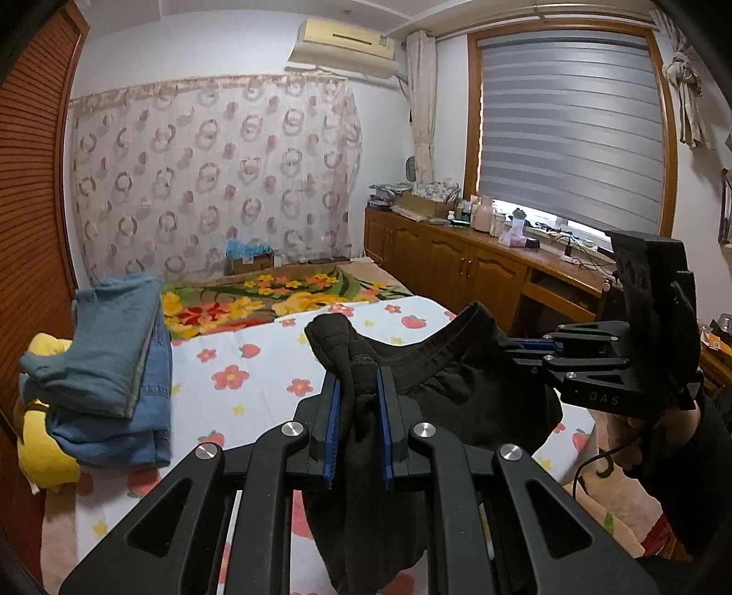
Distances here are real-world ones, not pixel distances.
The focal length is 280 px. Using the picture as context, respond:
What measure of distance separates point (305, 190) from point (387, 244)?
73.0 centimetres

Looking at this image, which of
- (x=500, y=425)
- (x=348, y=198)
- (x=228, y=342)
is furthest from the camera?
(x=348, y=198)

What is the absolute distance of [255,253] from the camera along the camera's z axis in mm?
1822

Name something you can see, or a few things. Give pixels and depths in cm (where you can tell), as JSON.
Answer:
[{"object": "bed", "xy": [256, 366], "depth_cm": 37.4}, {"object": "long wooden cabinet", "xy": [457, 270], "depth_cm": 157.0}, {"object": "air conditioner", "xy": [343, 44]}, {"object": "grey blind", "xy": [571, 137], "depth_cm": 104.7}]

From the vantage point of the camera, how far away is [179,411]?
0.279 meters

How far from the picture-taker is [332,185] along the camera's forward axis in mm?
1978

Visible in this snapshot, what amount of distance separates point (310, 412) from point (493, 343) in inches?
5.14

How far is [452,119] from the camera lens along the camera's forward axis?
1669 mm

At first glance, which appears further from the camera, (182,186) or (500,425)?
(182,186)

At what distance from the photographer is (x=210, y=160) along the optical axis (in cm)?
148.9

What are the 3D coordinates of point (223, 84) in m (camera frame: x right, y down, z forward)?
(-0.886, -1.488, 1.260)

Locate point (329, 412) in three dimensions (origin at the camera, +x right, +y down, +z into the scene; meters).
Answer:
(-0.009, 0.032, 0.085)

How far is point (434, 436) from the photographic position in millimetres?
71

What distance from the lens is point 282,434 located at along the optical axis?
0.238ft

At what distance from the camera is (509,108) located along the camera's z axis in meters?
1.313

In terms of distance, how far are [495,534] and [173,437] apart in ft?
1.057

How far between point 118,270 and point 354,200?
187.9 centimetres

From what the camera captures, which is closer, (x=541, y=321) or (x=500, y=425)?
(x=500, y=425)
